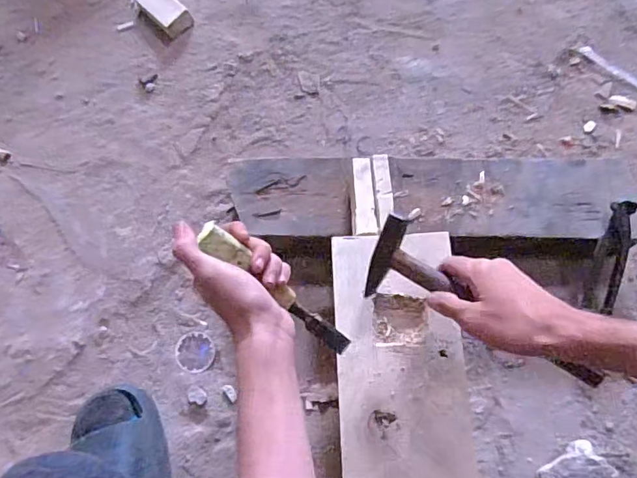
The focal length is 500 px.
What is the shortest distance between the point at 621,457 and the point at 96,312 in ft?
2.295

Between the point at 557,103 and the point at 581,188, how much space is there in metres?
0.194

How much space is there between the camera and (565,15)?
2.686 ft

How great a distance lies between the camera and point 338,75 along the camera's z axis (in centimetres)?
80.4

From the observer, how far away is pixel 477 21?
0.815 metres

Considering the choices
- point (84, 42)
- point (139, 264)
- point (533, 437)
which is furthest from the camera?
point (84, 42)

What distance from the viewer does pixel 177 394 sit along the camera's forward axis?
0.657 m

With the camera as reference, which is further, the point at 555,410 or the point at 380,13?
the point at 380,13

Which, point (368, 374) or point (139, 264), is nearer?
point (368, 374)

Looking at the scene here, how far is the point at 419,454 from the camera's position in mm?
501

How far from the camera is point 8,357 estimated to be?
658mm

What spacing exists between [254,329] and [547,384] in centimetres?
44.3

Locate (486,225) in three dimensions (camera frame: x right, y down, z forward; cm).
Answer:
(21.7, -1.7, 63.9)

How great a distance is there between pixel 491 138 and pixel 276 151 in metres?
0.329

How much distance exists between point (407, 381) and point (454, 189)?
263mm

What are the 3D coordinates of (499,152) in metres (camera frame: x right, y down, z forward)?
(0.273, -0.131, 0.750)

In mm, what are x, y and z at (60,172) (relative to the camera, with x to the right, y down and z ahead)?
(-383, -99, 735)

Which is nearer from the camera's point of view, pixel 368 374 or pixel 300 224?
pixel 368 374

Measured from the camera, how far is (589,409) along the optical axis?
628 mm

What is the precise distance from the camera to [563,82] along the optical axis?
0.785 meters

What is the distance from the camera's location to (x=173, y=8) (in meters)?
0.811

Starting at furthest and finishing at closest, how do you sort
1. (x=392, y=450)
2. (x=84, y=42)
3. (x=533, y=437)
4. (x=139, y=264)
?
(x=84, y=42) → (x=139, y=264) → (x=533, y=437) → (x=392, y=450)

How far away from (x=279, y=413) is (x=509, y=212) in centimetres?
42.1
